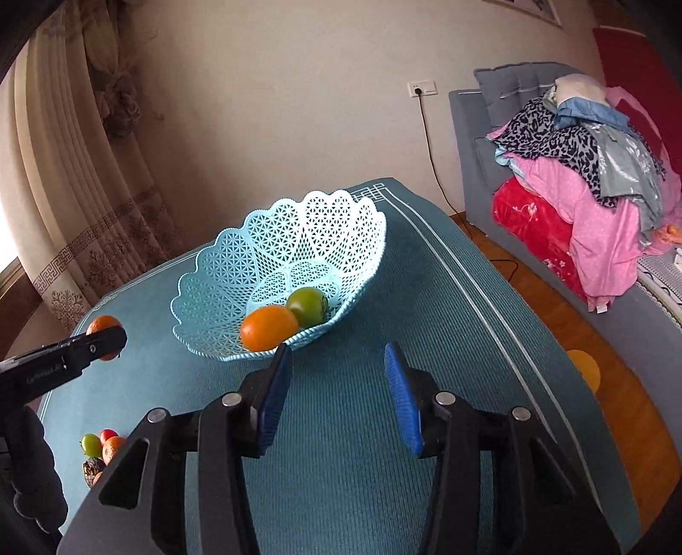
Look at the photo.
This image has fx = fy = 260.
Prompt: I want to know how far the spot at x=378, y=122 is from the camera.
Response: around 122.1 centimetres

Prompt: Kindly provide the distance between the spot at x=378, y=122 and the spot at x=397, y=182.
Response: around 104.3 centimetres

Prompt: what depth is the spot at x=194, y=263 at
Response: around 43.3 centimetres

Prompt: Let me know the depth of the spot at x=171, y=305.
Response: around 21.3 centimetres

Prompt: Give me the range from the camera to the spot at x=397, y=182.
Response: around 43.8 centimetres

Prompt: Which one is closer up, the spot at x=192, y=398 or the spot at x=473, y=399?
Response: the spot at x=473, y=399

Prompt: what depth is the spot at x=376, y=139 at
Response: around 127.1 centimetres

